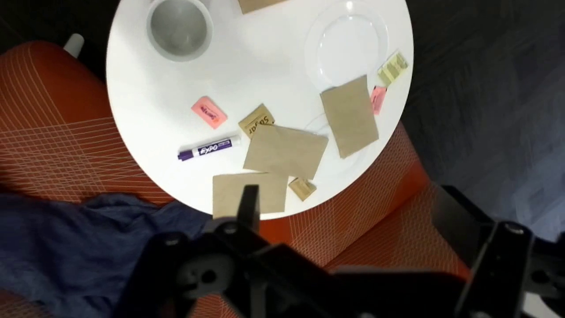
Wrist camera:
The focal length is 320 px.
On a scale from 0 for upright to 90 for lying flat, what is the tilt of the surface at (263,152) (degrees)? 90
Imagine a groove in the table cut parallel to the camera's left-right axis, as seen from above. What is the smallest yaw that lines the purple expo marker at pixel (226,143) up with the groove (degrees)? 9
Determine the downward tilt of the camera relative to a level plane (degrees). 56
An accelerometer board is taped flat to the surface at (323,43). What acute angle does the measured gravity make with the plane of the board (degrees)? 89
